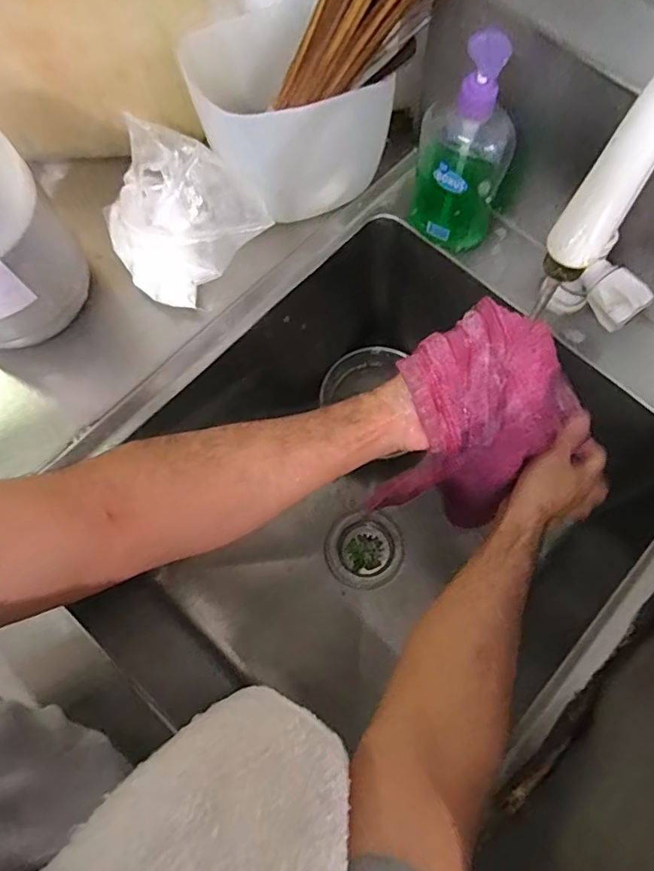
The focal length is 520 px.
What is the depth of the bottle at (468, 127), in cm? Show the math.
Endpoints: (485, 29), (452, 254)
Actual size ≈ 21.3 cm
Apparent size = √((485 - 452)² + (254 - 29)²) = 227 px
Depth = focal length · actual size / apparent size = 520 · 21.3 / 227 = 48.8 cm
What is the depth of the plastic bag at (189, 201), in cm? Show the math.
Endpoints: (124, 116), (255, 238)
Actual size ≈ 17.8 cm
Apparent size = √((255 - 124)² + (238 - 116)²) = 179 px
Depth = focal length · actual size / apparent size = 520 · 17.8 / 179 = 51.7 cm
